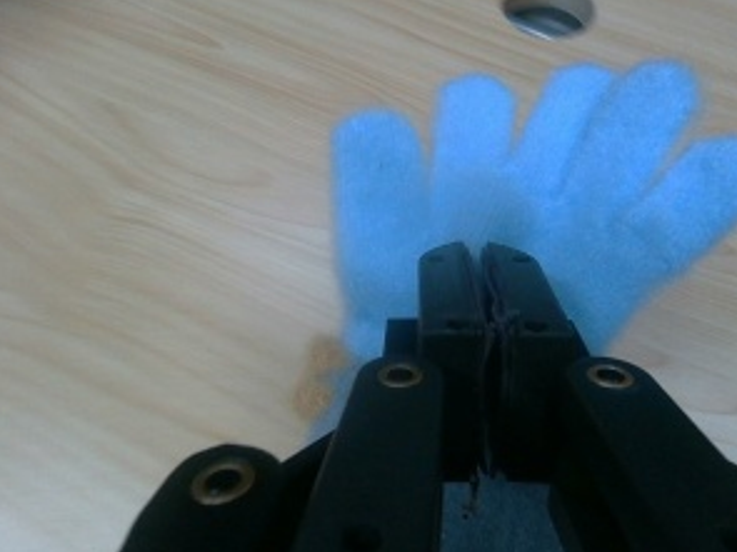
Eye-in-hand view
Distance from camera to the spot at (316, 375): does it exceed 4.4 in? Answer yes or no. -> yes
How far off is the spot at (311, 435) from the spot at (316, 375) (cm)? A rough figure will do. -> 2 cm
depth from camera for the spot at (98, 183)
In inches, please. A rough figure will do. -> 10 in
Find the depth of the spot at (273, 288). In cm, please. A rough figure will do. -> 22 cm
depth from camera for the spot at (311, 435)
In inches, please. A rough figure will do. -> 8 in
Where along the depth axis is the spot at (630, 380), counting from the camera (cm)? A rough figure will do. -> 7 cm
